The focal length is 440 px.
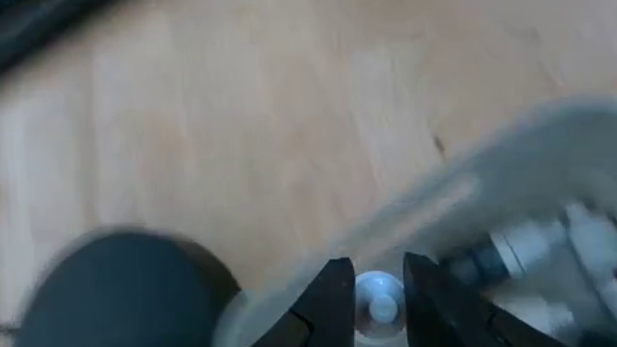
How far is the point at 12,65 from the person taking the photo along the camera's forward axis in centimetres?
35.9

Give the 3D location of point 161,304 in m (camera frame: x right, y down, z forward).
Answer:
(-0.071, 0.064, 0.216)

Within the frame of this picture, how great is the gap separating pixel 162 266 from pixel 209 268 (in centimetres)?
2.3

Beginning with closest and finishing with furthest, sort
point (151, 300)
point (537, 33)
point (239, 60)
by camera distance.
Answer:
point (537, 33) → point (151, 300) → point (239, 60)

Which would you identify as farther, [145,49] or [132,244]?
[145,49]

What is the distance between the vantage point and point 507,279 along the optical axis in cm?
16.7

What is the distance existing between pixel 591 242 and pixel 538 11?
10.7 centimetres

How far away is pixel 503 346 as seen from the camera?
6.0cm

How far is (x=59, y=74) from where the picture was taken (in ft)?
1.113

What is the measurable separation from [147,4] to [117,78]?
0.055m

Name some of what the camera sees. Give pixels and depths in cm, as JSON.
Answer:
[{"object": "white cap", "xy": [377, 308], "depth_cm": 9.4}]

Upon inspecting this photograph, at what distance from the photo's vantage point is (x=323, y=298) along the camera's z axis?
7.9cm

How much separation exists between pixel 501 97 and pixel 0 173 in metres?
0.353

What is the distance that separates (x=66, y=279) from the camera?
9.80 inches

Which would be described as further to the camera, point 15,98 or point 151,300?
point 15,98

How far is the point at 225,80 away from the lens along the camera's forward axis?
26.6 cm

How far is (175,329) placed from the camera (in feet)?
0.687

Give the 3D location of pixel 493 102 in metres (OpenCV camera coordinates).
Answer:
(0.083, -0.032, 0.195)
